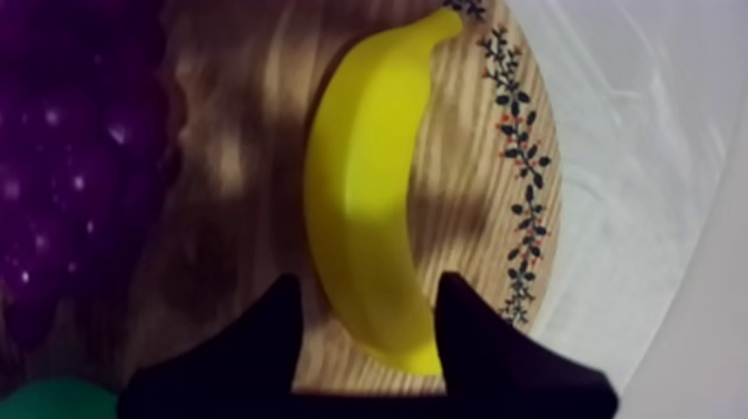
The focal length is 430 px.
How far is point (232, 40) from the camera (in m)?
0.126
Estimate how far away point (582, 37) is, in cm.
20.1
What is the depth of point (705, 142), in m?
0.308
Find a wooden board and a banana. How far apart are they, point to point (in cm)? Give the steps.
Wooden board: pixel (239, 167), depth ≈ 13.9 cm
Banana: pixel (367, 189), depth ≈ 12.7 cm
Gap in the image plane ≈ 4.4 cm
Depth gap = 13.9 − 12.7 = 1.2 cm
Total distance = √(gap in the image plane² + depth gap²) = √(4.4² + 1.2²) = 4.6 cm
